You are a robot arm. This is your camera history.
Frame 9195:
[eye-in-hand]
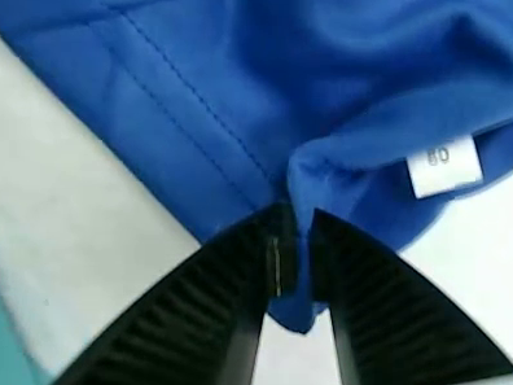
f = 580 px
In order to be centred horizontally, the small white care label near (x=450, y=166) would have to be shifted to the left.
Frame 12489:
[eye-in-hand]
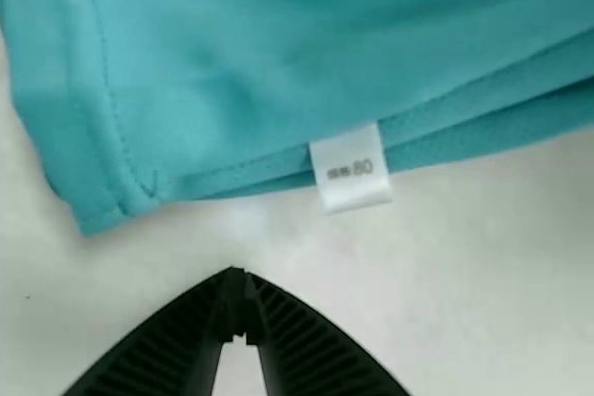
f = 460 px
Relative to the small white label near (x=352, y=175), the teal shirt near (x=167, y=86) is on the left in the image.
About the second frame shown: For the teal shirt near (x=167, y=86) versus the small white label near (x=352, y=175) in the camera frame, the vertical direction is up.
